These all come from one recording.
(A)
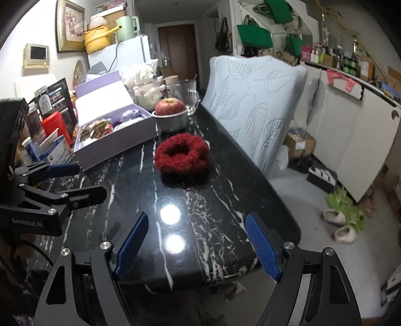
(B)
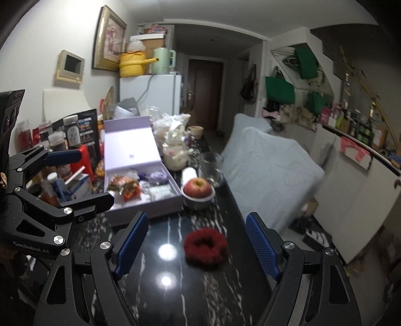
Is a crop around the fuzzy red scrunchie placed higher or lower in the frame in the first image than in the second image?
higher
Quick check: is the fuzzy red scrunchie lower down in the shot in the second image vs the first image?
yes
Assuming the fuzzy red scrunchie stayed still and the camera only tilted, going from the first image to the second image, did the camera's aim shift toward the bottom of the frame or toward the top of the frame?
toward the top of the frame
